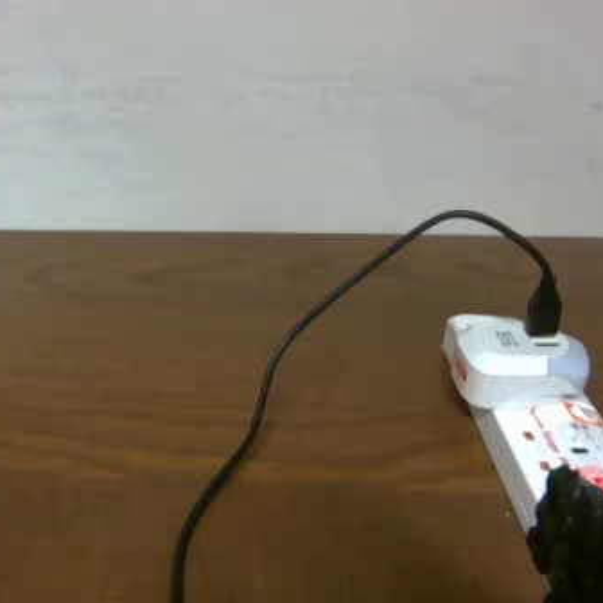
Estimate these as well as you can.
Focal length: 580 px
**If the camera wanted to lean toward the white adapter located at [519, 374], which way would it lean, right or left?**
Right

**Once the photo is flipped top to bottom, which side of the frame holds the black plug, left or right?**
Right

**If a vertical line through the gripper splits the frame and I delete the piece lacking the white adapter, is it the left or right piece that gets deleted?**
Left

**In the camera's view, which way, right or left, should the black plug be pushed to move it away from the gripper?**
Right

